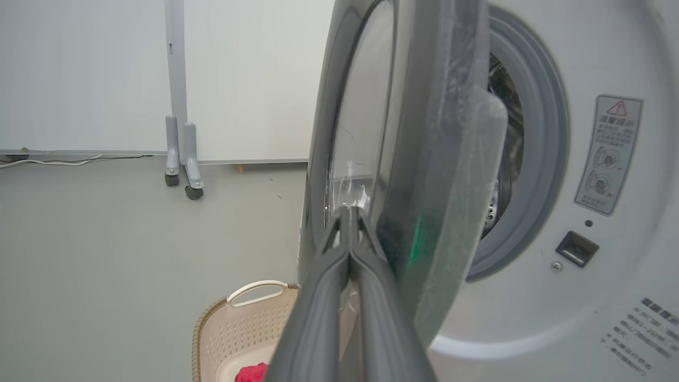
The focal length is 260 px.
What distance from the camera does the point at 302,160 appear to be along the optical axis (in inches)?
47.71

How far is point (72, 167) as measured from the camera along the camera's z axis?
1.026 meters

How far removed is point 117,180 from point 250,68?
68.6 centimetres

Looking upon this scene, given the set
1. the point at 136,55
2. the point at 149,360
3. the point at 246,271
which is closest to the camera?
the point at 149,360

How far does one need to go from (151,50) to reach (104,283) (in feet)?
2.617

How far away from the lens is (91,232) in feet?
2.353

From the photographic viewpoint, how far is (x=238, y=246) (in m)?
0.788

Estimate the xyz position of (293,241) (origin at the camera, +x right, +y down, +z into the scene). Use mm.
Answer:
(-150, 95, 861)

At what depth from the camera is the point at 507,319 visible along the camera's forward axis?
0.766 ft

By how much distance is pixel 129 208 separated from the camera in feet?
2.800

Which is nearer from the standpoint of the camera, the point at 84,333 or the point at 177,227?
the point at 84,333

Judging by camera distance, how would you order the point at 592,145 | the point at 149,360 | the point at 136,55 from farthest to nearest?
the point at 136,55 > the point at 149,360 > the point at 592,145

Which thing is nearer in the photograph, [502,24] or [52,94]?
[502,24]

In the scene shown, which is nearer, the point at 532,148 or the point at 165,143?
the point at 532,148

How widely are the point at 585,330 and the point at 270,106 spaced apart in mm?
1099

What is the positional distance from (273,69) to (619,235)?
1088 mm

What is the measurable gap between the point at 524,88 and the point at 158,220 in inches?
38.08

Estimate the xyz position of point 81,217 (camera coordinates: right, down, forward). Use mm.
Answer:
(-789, 16, 767)

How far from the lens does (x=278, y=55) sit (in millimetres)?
975

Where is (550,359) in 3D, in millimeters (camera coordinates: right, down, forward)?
(168, 117, 196)

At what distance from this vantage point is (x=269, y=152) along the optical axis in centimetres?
111.3

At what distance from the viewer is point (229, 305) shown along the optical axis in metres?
0.430

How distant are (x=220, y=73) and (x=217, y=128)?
0.190 meters
